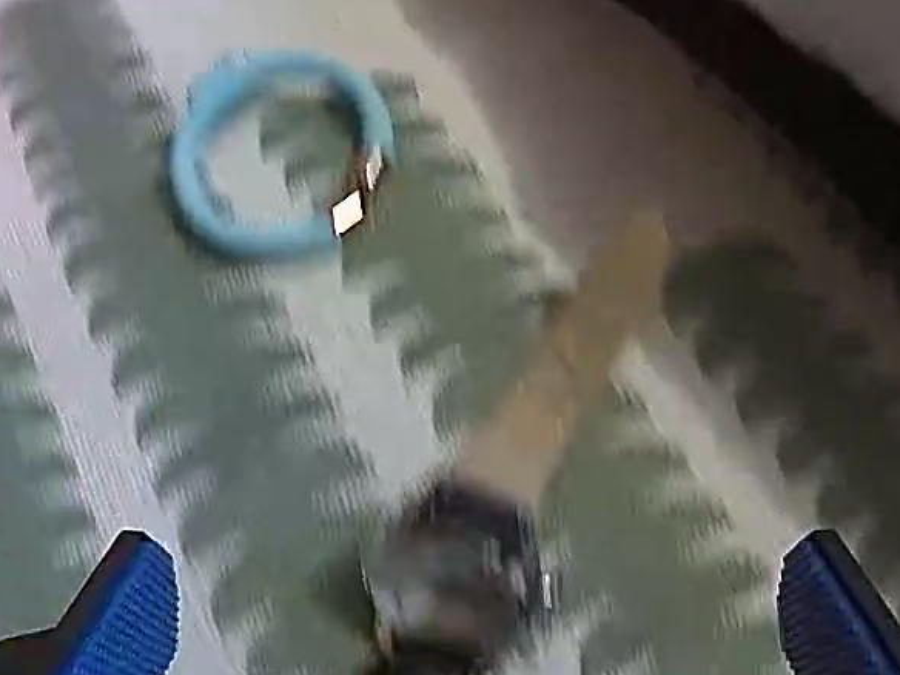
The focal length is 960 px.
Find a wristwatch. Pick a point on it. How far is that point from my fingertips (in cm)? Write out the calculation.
Where the fingertips would meet: pixel (483, 563), depth ~ 12.9 cm
Wristwatch: pixel (460, 584), depth ~ 17.5 cm
Forward = object depth - fingertip depth = 17.5 - 12.9 = 4.6 cm
Right of the fingertips ~ -0.4 cm
Down from the fingertips ~ 1.7 cm
Total distance = sqrt(forward**2 + right**2 + down**2) = sqrt(4.6**2 + (-0.4)**2 + 1.7**2) = 4.9 cm
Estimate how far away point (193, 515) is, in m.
0.207
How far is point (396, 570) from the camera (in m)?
0.179
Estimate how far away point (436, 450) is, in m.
0.213
